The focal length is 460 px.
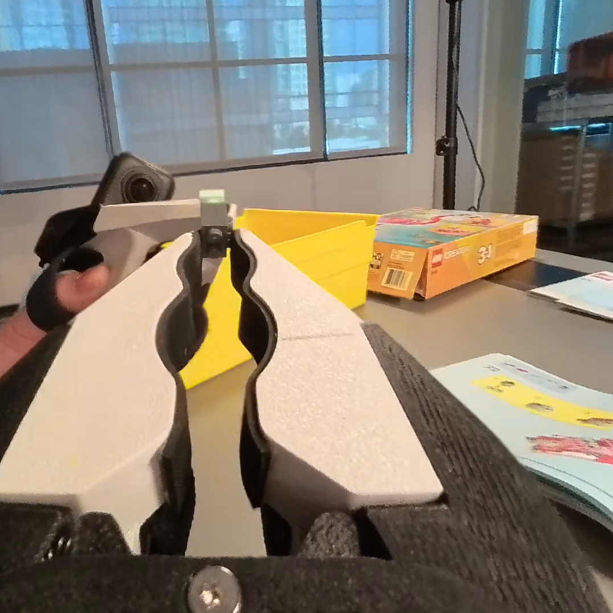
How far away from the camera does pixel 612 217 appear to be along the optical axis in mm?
3934

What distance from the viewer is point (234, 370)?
40.2cm

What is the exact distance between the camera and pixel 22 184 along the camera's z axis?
254.3 centimetres

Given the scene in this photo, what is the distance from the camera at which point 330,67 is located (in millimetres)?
3300

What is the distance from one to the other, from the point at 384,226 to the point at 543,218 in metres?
3.614

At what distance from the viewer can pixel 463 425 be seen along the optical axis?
3.22 inches

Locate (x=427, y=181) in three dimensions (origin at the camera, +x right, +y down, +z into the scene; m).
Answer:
(0.907, -1.012, 3.842)

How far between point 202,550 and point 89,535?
0.629 ft

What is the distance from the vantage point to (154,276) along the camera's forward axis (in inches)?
4.17

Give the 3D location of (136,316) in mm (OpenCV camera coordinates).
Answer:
(-37, 2, 93)

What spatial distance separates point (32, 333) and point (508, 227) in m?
0.596

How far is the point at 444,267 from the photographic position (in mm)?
558

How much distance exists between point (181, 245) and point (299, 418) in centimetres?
6.2

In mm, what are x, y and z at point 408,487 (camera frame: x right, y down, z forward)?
(13, 25, 71)

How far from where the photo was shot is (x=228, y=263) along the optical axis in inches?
14.14

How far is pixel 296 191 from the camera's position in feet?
11.004
